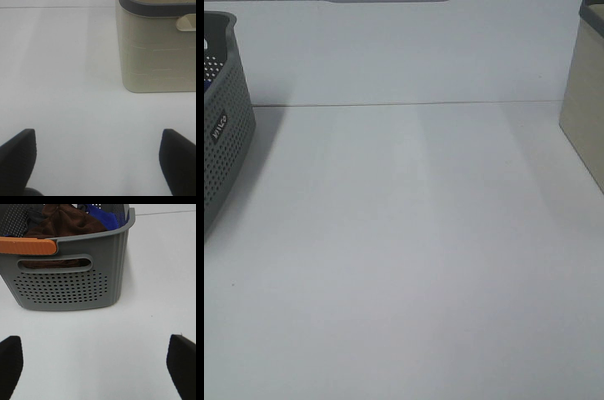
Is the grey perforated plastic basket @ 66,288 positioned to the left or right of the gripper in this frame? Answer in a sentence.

That's left.

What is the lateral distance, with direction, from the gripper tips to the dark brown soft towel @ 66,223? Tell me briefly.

2.1 in to the left, roughly.

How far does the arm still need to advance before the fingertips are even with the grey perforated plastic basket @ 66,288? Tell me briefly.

10.3 in from the fingertips.

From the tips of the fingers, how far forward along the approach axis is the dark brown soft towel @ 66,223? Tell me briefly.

Looks like 13.8 in.

